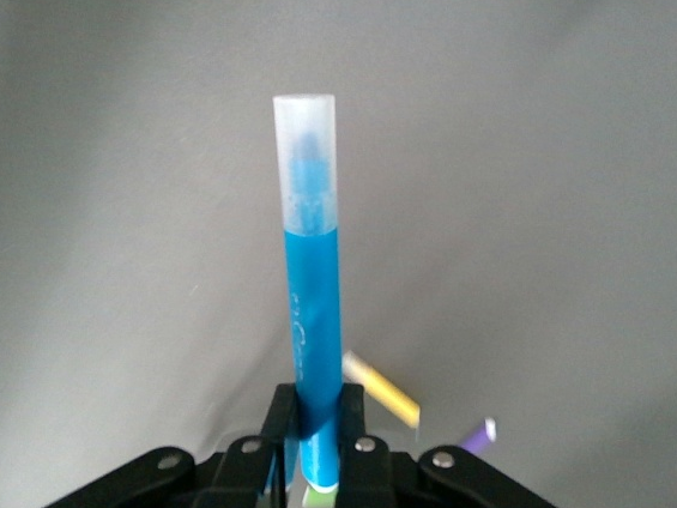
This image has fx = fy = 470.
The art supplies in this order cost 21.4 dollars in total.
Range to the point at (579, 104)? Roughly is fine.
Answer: Maybe 38 cm.
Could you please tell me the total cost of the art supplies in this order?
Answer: The art supplies in this order cost 21.4 dollars in total.
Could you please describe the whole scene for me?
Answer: A black gripper is holding a blue marker upright, with its translucent cap pointing up. Behind it, a yellow object and a purple object, both out of focus, lie on a plain grey surface, and a bit of something green shows near the bottom.
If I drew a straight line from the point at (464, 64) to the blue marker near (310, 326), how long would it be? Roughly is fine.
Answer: It comes to 30 cm.
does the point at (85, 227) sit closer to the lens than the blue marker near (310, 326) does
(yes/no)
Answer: no
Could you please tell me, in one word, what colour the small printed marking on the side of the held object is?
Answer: White
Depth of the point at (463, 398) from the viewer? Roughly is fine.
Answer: Looks like 57 cm.
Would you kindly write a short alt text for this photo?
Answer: A black gripper holds a blue marker with a translucent cap above a plain grey surface.
